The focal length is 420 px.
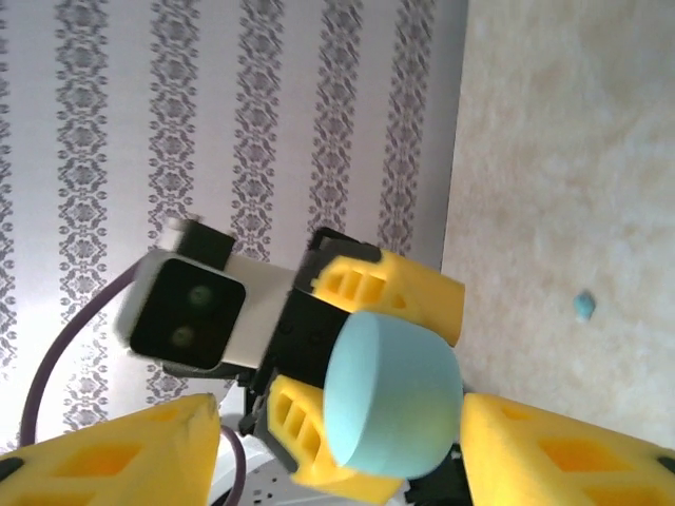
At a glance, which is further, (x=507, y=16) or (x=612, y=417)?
(x=507, y=16)

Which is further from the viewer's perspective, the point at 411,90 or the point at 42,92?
the point at 411,90

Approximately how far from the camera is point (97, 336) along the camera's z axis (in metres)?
0.70

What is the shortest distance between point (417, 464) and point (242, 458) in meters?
0.30

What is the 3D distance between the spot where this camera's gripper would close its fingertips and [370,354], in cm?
1.6

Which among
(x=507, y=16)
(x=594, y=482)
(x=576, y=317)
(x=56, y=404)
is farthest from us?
(x=56, y=404)

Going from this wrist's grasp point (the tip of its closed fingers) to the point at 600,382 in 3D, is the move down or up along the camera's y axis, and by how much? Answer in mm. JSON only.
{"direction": "down", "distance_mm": 86}

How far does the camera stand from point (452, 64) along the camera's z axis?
763 millimetres

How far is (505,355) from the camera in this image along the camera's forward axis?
0.55 m

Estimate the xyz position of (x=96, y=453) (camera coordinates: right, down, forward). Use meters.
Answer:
(-0.042, 0.034, 0.071)

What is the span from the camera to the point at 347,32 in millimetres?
717

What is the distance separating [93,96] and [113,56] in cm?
7.0

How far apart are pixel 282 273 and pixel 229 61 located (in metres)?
0.60

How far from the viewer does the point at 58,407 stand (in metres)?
0.71

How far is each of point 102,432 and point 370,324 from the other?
0.06m

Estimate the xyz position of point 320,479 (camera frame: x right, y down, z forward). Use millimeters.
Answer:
(-6, 69, 129)

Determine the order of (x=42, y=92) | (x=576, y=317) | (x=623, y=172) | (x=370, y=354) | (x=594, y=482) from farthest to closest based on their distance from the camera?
(x=42, y=92)
(x=576, y=317)
(x=623, y=172)
(x=370, y=354)
(x=594, y=482)

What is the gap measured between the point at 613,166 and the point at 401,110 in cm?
43.0

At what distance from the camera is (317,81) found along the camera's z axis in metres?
0.72

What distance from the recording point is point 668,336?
33.9 cm

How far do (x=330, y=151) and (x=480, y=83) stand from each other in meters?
0.27

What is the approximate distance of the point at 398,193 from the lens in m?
0.78

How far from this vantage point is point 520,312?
525 millimetres

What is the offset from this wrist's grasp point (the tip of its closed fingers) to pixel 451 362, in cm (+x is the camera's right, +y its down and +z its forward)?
(2.7, -1.0, 0.8)

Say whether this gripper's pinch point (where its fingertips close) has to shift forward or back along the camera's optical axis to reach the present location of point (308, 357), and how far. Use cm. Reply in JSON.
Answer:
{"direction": "forward", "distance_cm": 9.9}

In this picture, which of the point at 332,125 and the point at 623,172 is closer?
the point at 623,172

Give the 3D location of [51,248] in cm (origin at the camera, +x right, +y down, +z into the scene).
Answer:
(-46.8, -1.5, 67.0)
